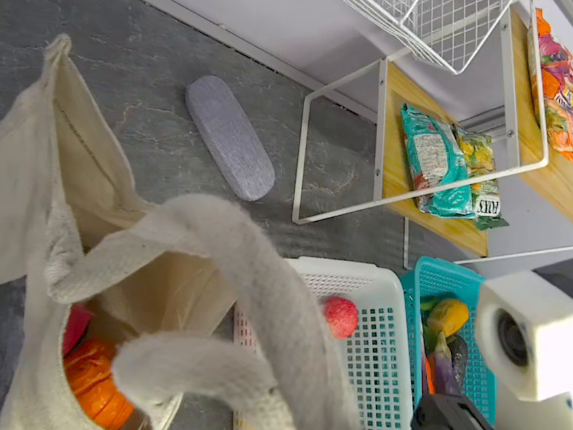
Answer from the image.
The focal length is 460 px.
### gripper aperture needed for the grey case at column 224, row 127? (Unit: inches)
2.5 in.

